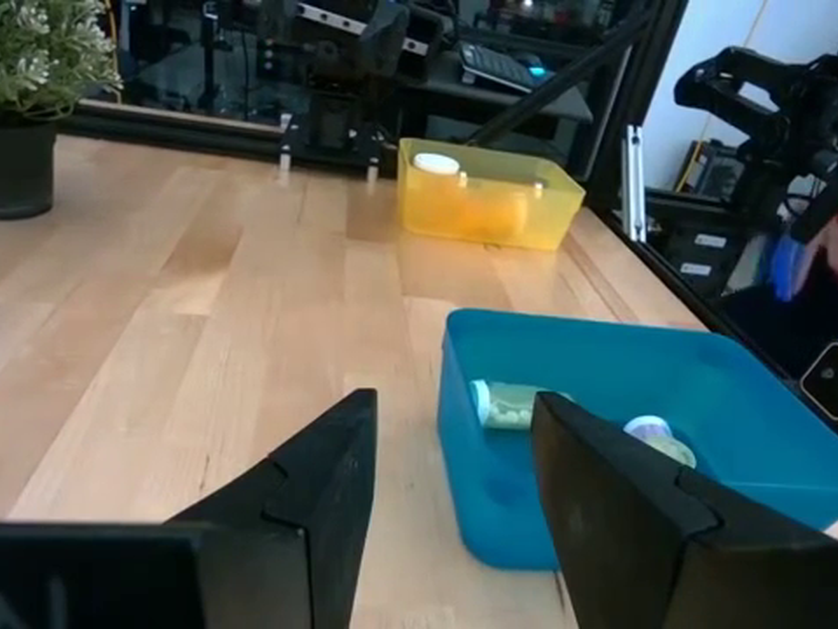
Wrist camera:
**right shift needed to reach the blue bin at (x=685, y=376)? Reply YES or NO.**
YES.

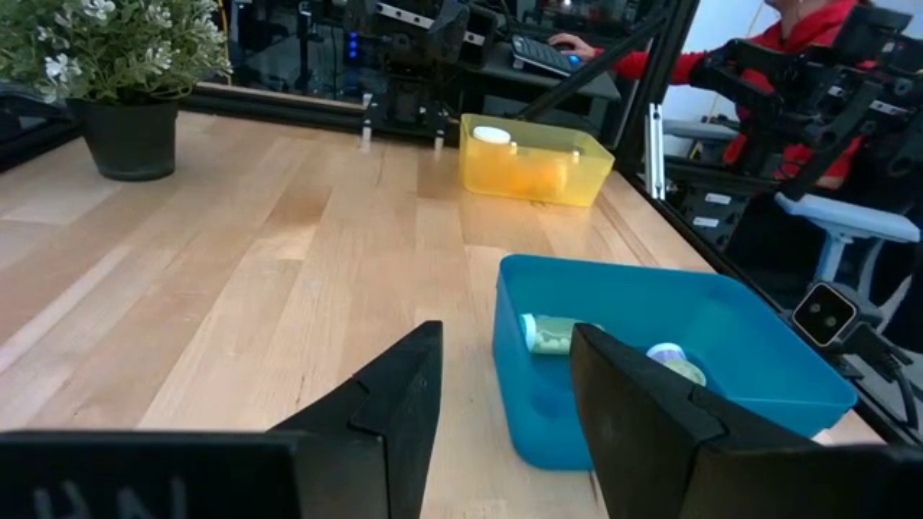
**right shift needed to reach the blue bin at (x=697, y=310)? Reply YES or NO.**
YES.

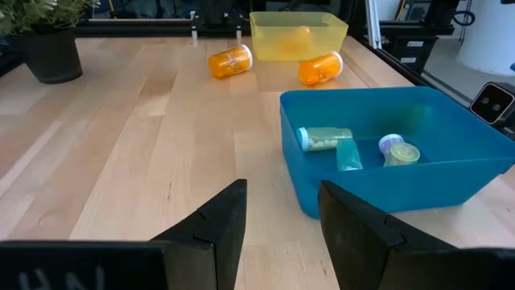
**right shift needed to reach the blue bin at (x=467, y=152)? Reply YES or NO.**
YES.

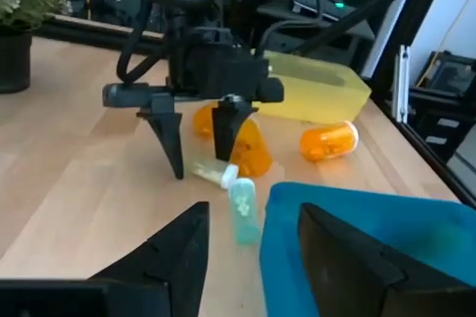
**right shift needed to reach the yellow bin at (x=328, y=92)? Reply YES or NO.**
YES.

